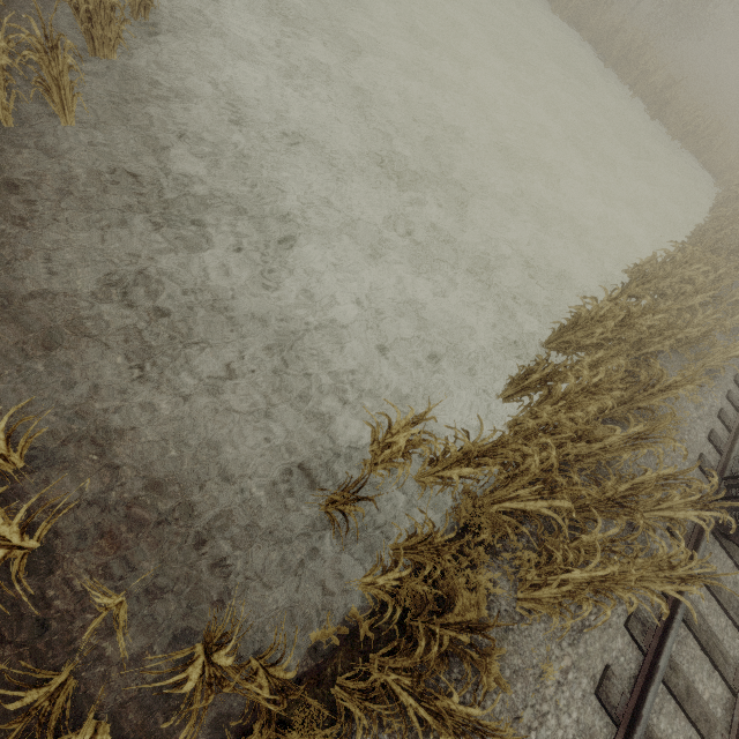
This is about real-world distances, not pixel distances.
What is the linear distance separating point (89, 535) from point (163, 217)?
14.0 ft

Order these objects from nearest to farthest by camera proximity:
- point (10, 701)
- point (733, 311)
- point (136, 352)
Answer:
point (10, 701), point (136, 352), point (733, 311)

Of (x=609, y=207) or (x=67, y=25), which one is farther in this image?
(x=609, y=207)

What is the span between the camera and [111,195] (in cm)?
521

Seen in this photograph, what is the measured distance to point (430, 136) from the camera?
32.8ft

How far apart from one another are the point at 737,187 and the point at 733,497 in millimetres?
19289

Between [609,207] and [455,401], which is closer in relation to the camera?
[455,401]

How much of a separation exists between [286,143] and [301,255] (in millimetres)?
2736

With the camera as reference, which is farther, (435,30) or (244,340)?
(435,30)

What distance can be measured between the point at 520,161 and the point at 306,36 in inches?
284

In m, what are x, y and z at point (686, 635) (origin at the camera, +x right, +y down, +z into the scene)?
(4.65, 3.90, 5.42)

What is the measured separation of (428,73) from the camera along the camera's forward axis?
1162 cm

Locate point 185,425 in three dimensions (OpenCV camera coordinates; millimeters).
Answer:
(-2212, 673, 4438)

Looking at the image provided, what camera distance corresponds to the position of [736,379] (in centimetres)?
963

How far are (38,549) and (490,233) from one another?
992 centimetres

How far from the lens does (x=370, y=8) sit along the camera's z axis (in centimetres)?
1159

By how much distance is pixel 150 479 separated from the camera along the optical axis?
4059 millimetres

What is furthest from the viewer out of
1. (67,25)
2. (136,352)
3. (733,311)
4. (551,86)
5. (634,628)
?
(551,86)

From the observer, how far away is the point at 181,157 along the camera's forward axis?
19.8 ft

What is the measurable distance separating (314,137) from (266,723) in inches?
355

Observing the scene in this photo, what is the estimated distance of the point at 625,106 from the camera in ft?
66.4

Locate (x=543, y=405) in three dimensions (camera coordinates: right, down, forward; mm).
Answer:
(2809, 588, 5973)

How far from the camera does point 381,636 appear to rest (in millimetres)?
4277
